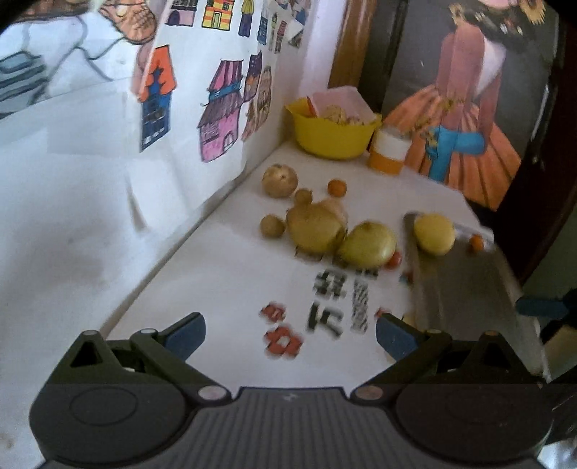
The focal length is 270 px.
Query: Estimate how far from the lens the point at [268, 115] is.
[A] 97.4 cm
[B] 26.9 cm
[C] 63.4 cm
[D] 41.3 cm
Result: D
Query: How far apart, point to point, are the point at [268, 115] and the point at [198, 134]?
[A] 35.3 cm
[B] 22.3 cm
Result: B
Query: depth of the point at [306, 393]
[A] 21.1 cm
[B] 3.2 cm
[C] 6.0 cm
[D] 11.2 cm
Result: C
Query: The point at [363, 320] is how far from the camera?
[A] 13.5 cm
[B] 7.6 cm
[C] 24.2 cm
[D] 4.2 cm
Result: C
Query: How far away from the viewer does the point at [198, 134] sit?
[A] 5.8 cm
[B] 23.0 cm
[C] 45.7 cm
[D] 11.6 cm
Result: B
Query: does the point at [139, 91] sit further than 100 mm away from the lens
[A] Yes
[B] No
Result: A
